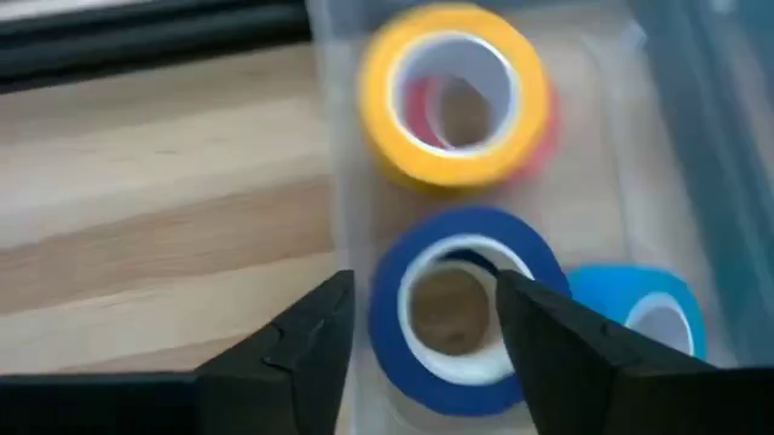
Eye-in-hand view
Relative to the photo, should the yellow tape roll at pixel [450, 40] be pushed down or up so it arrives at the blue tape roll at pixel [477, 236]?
down
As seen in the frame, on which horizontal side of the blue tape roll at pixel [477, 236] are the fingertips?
left
